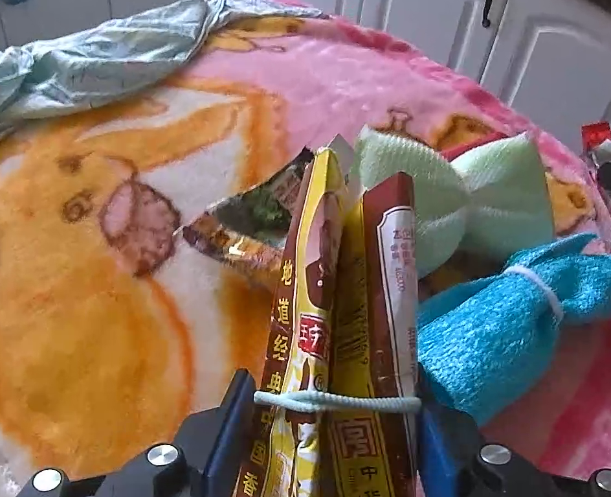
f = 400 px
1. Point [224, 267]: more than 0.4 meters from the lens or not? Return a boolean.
false
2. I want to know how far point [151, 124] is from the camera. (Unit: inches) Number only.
11.4
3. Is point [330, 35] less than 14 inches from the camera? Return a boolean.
false
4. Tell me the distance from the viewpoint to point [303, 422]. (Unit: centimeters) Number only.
9.1
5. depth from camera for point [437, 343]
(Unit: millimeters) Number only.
154
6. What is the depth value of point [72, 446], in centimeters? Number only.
13.6
